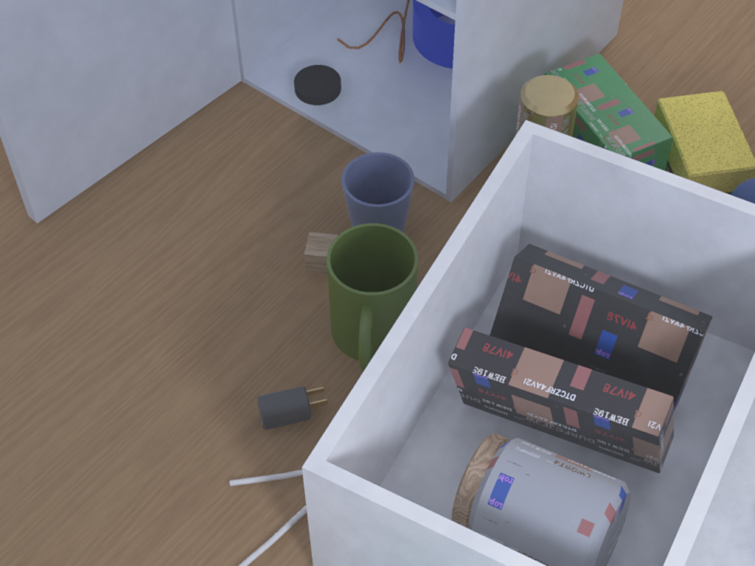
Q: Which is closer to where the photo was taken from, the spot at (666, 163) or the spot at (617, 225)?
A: Closer: the spot at (617, 225)
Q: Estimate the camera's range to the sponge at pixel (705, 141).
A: Its depth is about 124.1 cm.
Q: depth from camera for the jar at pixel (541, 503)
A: About 92.3 cm.
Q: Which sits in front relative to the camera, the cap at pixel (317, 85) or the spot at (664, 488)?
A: That's the spot at (664, 488).
